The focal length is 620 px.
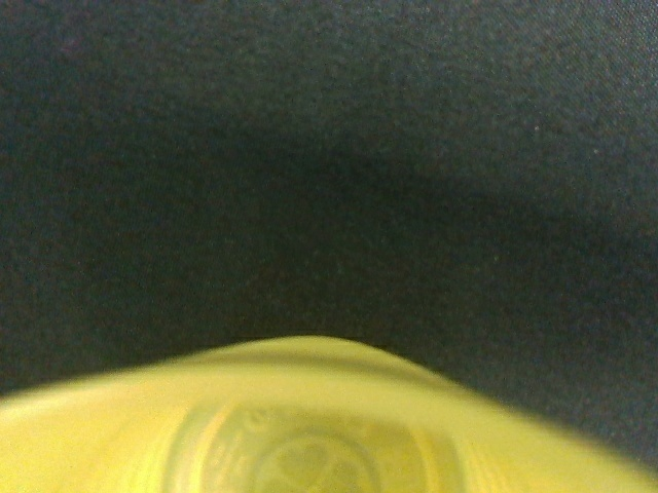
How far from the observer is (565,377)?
11.4 centimetres

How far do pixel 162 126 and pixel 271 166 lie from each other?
21 millimetres

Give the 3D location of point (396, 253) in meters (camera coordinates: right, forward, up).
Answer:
(0.012, 0.115, -0.001)

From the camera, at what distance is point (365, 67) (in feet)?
0.376

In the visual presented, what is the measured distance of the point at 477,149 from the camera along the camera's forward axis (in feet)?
0.375

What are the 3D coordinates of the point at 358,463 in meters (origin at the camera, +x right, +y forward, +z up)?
(0.005, 0.113, -0.039)

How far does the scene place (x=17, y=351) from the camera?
0.117 metres

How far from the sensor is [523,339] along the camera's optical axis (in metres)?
0.114

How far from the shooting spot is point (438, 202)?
0.114 meters

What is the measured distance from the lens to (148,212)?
0.116 m

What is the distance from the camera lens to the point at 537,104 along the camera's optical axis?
0.114 meters

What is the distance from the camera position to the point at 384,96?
4.51 inches

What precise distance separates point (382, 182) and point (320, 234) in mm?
15

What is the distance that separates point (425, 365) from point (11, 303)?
77 millimetres

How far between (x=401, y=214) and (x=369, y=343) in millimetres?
25

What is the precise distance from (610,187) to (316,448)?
0.071 m

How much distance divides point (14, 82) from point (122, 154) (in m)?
0.024

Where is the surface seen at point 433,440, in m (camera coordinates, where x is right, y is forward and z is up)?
(0.019, 0.114, -0.035)
